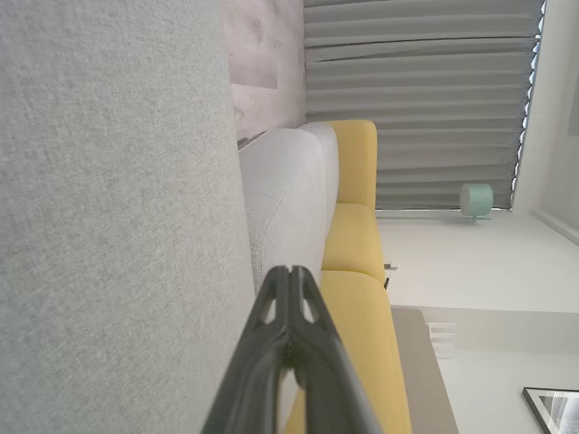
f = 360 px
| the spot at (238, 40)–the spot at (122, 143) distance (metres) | 1.527 |
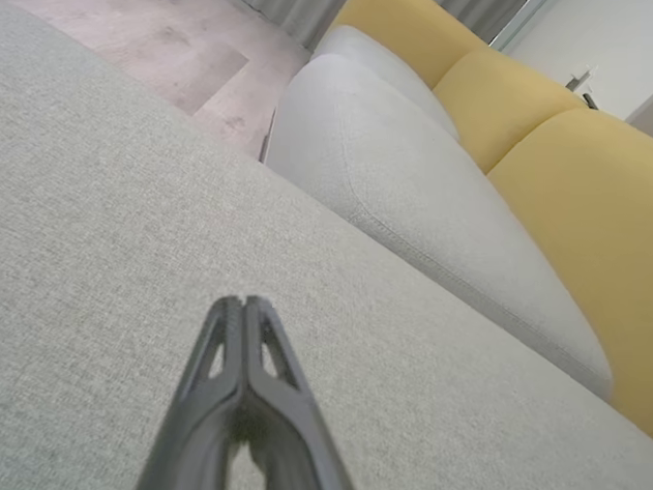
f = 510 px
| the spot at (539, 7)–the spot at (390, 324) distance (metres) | 3.411 |
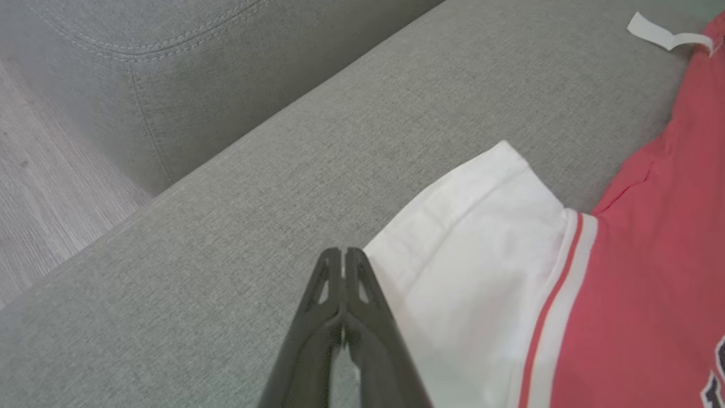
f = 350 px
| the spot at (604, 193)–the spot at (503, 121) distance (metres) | 0.071 |
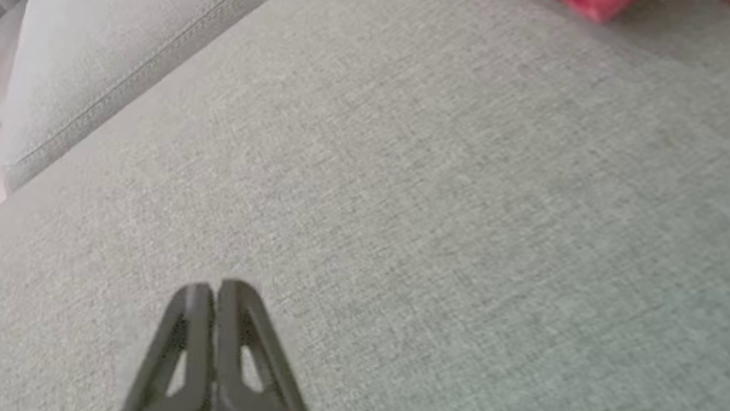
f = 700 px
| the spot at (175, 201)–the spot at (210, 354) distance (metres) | 0.197 |
